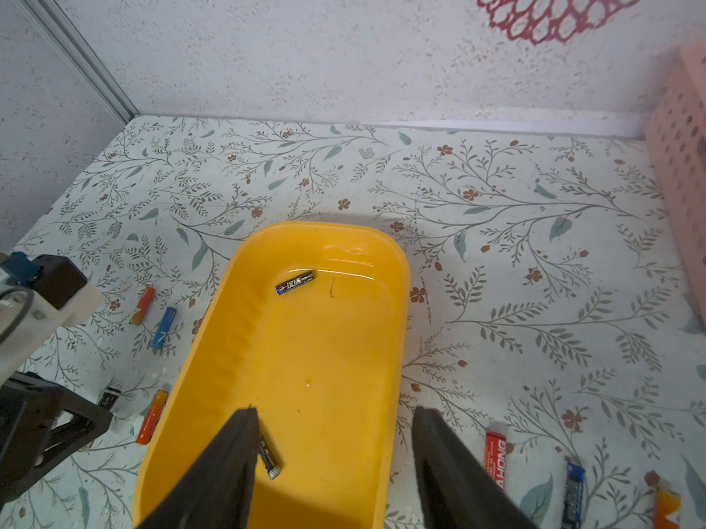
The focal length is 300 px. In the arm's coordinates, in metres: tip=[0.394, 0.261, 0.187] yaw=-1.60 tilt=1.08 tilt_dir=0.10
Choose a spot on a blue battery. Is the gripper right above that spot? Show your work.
Blue battery: pixel (159, 338)
Where the gripper would land: (376, 452)
Gap right in the picture ≈ -0.234 m
Gap up in the picture ≈ 0.102 m
Picture right, in the arm's axes = (cos(yaw), sin(yaw)) = (cos(-1.60), sin(-1.60)) = (-0.029, -1.000)
Picture up, in the arm's axes = (-sin(yaw), cos(yaw)) = (1.000, -0.029)
Move = gap right × picture right + gap up × picture up = -0.234 × (-0.029, -1.000) + 0.102 × (1.000, -0.029) = (0.109, 0.231) m
Target = tip + move = (0.394, 0.261) + (0.109, 0.231) = (0.503, 0.492) m
Length of the move = √(0.109² + 0.231²) = 0.255 m
Lined up (within 0.02 m)? 0.255 ≥ 0.02, so no
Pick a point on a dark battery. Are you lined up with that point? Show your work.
Dark battery: pixel (304, 278)
Where the gripper would land: (376, 452)
Gap right in the picture ≈ -0.071 m
Gap up in the picture ≈ 0.152 m
Picture right, in the arm's axes = (cos(yaw), sin(yaw)) = (cos(-1.60), sin(-1.60)) = (-0.029, -1.000)
Picture up, in the arm's axes = (-sin(yaw), cos(yaw)) = (1.000, -0.029)
Move = gap right × picture right + gap up × picture up = -0.071 × (-0.029, -1.000) + 0.152 × (1.000, -0.029) = (0.154, 0.067) m
Target = tip + move = (0.394, 0.261) + (0.154, 0.067) = (0.548, 0.328) m
Length of the move = √(0.154² + 0.067²) = 0.168 m
Lined up (within 0.02 m)? 0.168 ≥ 0.02, so no
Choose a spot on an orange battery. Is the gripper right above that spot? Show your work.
Orange battery: pixel (148, 294)
Where the gripper would land: (376, 452)
Gap right in the picture ≈ -0.269 m
Gap up in the picture ≈ 0.155 m
Picture right, in the arm's axes = (cos(yaw), sin(yaw)) = (cos(-1.60), sin(-1.60)) = (-0.029, -1.000)
Picture up, in the arm's axes = (-sin(yaw), cos(yaw)) = (1.000, -0.029)
Move = gap right × picture right + gap up × picture up = -0.269 × (-0.029, -1.000) + 0.155 × (1.000, -0.029) = (0.163, 0.265) m
Target = tip + move = (0.394, 0.261) + (0.163, 0.265) = (0.557, 0.526) m
Length of the move = √(0.163² + 0.265²) = 0.311 m
Lined up (within 0.02 m)? 0.311 ≥ 0.02, so no
